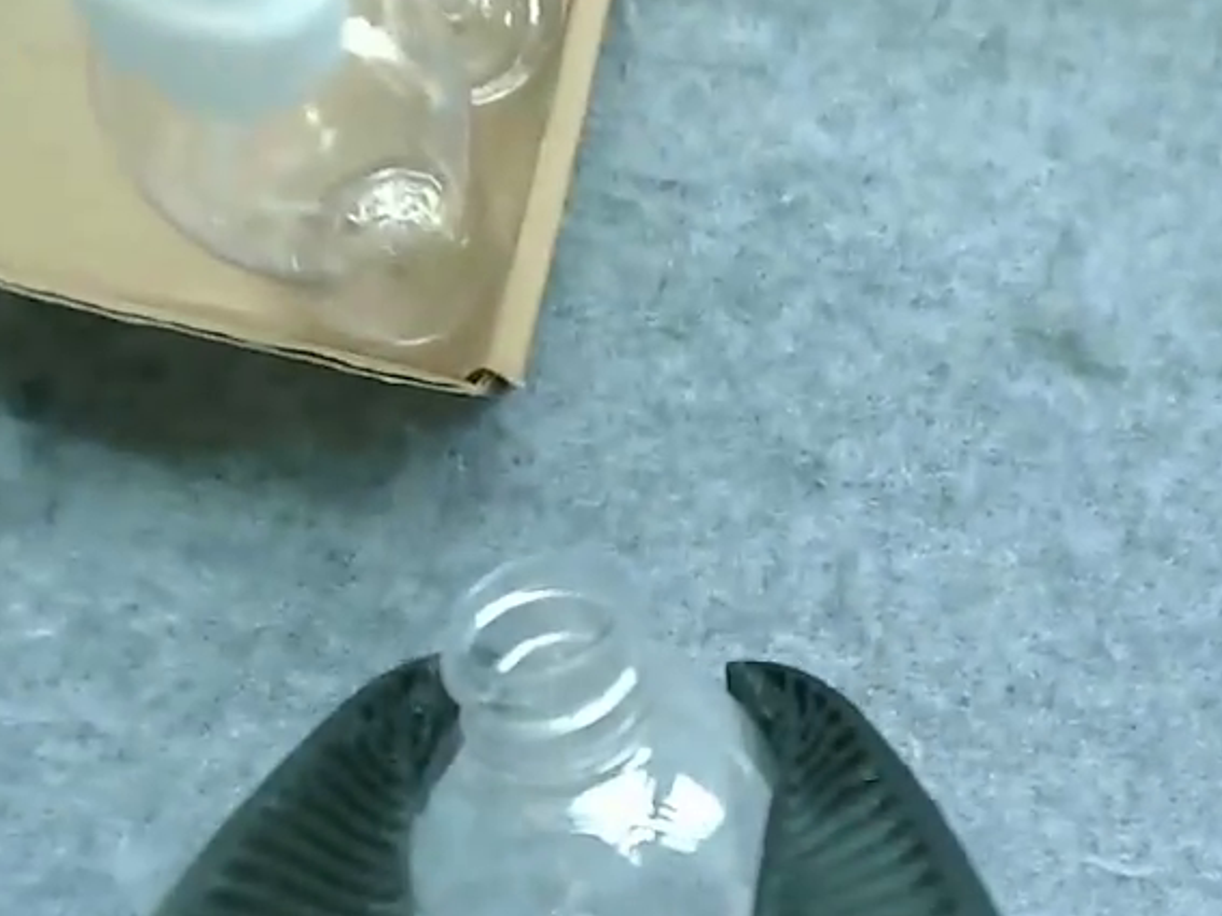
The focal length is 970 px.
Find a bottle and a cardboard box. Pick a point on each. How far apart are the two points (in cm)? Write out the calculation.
Bottle: at (326, 164), depth ≈ 18.8 cm
Cardboard box: at (39, 214), depth ≈ 18.5 cm
Difference across the image ≈ 5.4 cm
Depth difference = 18.8 - 18.5 = 0.3 cm
Straight-line distance = √(difference across the image² + depth difference²) = √(5.4² + 0.3²) = 5.4 cm
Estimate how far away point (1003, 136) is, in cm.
20.6
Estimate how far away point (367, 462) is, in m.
0.194
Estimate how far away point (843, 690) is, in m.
0.207
